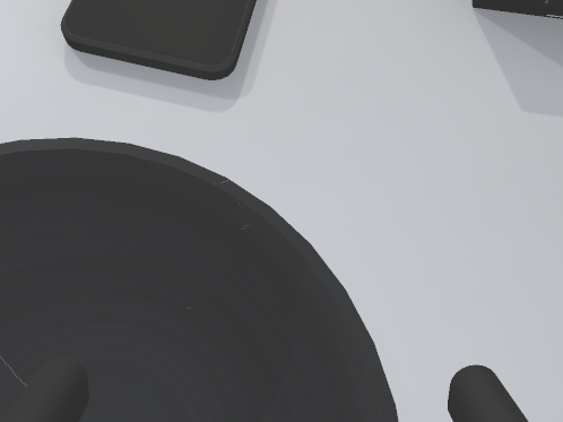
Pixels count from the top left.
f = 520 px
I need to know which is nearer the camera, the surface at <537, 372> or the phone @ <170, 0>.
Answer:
The surface at <537, 372>.
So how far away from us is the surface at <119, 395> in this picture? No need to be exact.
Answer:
0.15 m.
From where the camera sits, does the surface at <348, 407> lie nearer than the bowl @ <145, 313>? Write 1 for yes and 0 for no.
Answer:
1
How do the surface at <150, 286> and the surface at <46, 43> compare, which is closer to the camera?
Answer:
The surface at <150, 286>.
